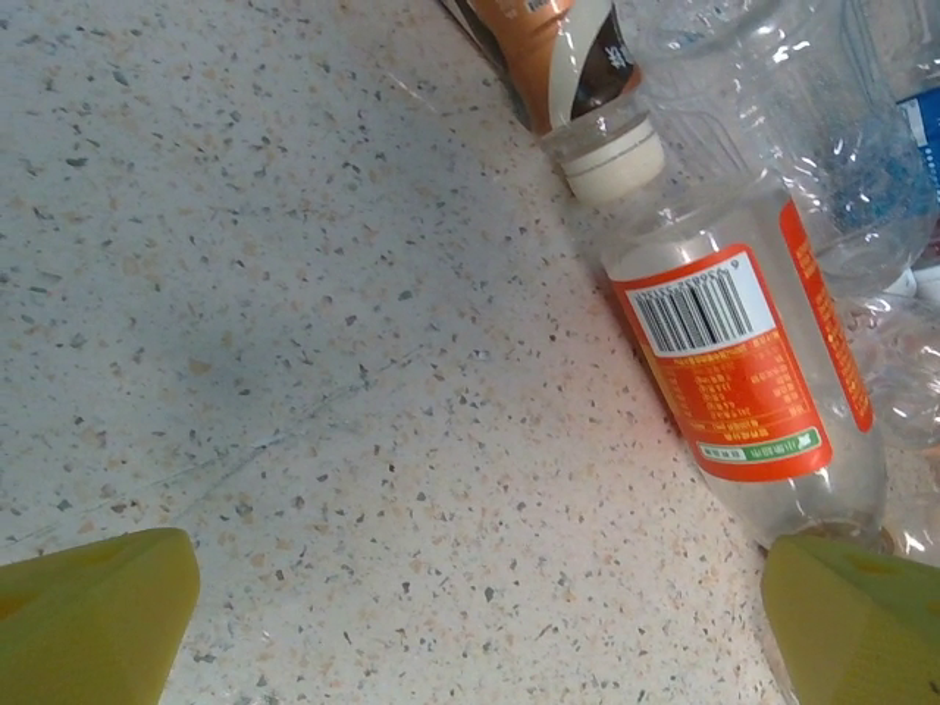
The orange-labelled bottle @ (749, 367) is the target; the vertical direction the brown-labelled bottle @ (566, 59) needs to travel in the image is down.
Since the brown-labelled bottle @ (566, 59) won't move, the orange-labelled bottle @ (749, 367) must go to the left in the image to meet it.
